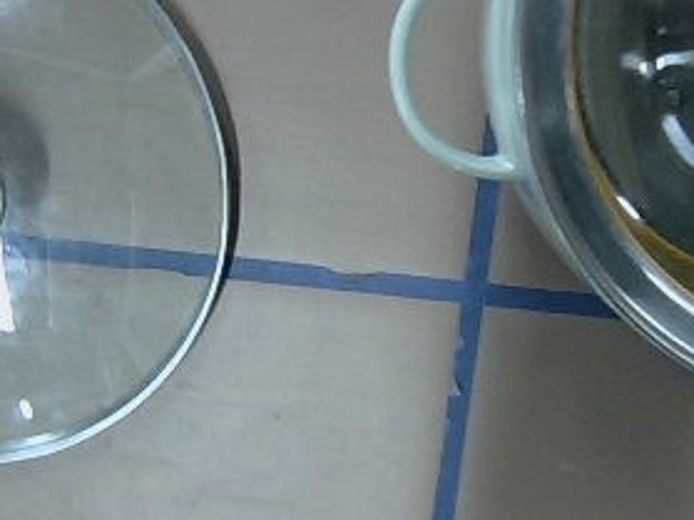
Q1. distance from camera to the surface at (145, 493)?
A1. Around 51.5 centimeters.

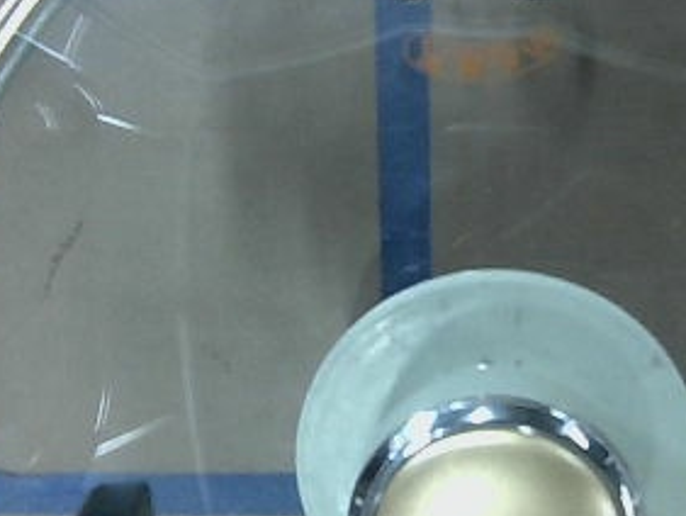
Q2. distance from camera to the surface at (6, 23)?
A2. Around 22.6 centimeters.

